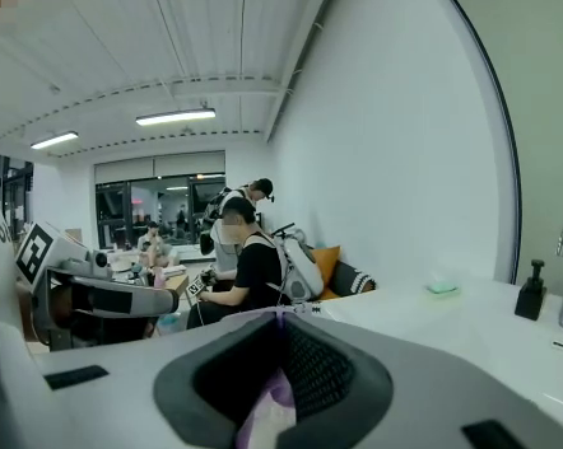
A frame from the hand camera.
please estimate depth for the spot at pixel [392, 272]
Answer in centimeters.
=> Close to 87.1 centimeters.
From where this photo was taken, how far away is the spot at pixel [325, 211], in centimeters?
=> Depth: 161.9 centimeters.
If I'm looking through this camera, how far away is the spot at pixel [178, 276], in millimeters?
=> Its depth is about 1749 millimeters.
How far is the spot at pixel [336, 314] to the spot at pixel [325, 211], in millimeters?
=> ~1217 millimeters
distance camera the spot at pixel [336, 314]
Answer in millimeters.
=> Roughly 476 millimeters from the viewpoint.
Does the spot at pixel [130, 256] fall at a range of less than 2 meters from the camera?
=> No.
